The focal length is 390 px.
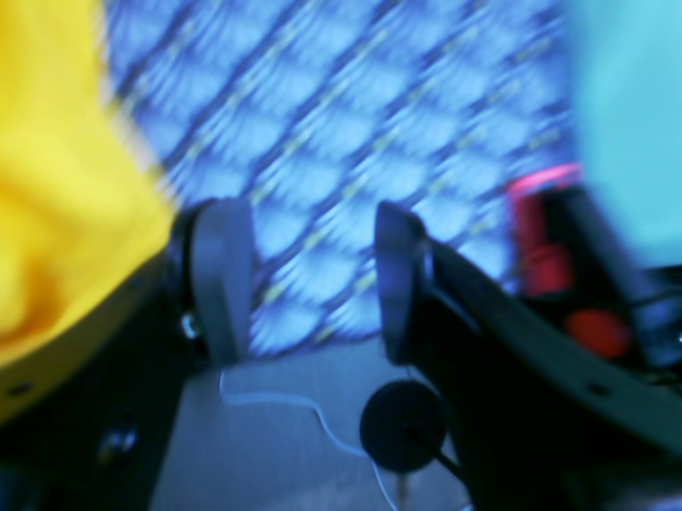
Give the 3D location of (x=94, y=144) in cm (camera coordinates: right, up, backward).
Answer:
(-9.4, 4.2, -14.1)

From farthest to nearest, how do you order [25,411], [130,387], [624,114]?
[624,114], [130,387], [25,411]

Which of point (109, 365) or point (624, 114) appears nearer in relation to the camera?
point (109, 365)

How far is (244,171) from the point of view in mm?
155

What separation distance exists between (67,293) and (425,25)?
7.27 inches

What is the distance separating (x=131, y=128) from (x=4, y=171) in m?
0.05

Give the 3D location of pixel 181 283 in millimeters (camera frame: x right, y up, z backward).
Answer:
(-35, -6, -83)

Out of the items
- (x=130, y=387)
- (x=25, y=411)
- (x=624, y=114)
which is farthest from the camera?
(x=624, y=114)

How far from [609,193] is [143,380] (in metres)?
0.23

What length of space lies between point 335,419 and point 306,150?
0.372 feet

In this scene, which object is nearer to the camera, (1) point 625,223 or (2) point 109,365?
(2) point 109,365

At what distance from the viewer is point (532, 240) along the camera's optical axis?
0.622ft

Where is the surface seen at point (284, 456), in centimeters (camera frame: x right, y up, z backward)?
(-2.3, -8.2, -15.7)

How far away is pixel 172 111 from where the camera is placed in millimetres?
148

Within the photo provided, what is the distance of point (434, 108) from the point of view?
0.18 metres

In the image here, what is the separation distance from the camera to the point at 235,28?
15.4 centimetres

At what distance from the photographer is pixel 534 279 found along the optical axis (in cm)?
19.0

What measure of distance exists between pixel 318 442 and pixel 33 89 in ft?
0.58

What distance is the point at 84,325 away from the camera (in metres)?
0.07

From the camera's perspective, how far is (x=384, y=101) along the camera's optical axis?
170 mm

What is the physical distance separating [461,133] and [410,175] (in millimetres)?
31

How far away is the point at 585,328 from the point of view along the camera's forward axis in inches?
7.27

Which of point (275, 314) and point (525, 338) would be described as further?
point (275, 314)
